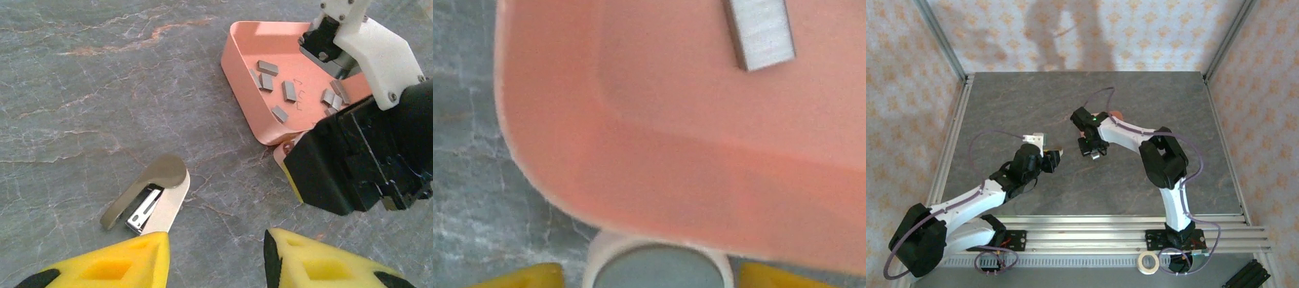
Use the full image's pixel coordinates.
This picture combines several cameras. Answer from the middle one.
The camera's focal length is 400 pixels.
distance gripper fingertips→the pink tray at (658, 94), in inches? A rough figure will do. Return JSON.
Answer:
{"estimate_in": 2}
